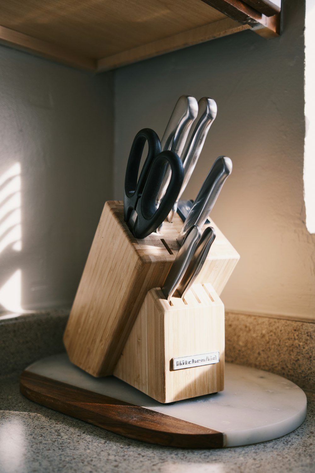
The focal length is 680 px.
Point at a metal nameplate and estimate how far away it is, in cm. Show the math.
Position in the image: (196, 360)
Opposite edges: (173, 364), (219, 356)
Span in pixels = √((219 − 173)² + (364 − 356)²) = 47 px
Real span ≈ 5.3 cm
Depth = focal length × real span ÷ span in pixels = 680 × 5.3 ÷ 47 = 76.7 cm
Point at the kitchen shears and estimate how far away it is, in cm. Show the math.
Position in the image: (149, 184)
Opposite edges: (142, 238), (155, 132)
Span in pixels = √((155 − 142)² + (238 − 132)²) = 107 px
Real span ≈ 11.7 cm
Depth = focal length × real span ÷ span in pixels = 680 × 11.7 ÷ 107 = 74.4 cm
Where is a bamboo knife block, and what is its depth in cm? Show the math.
Position in the image: (127, 285)
Opposite edges: (66, 347), (212, 222)
Span in pixels = √((212 − 66)² + (347 − 222)²) = 192 px
Real span ≈ 22.9 cm
Depth = focal length × real span ÷ span in pixels = 680 × 22.9 ÷ 192 = 81.1 cm
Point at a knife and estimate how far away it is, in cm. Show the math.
Position in the image: (195, 143)
Opposite edges: (170, 221), (210, 99)
Span in pixels = √((210 − 170)² + (221 − 99)²) = 128 px
Real span ≈ 14.2 cm
Depth = focal length × real span ÷ span in pixels = 680 × 14.2 ÷ 128 = 75.4 cm
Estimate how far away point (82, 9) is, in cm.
85.3
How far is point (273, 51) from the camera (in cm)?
91.6
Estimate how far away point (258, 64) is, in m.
0.94
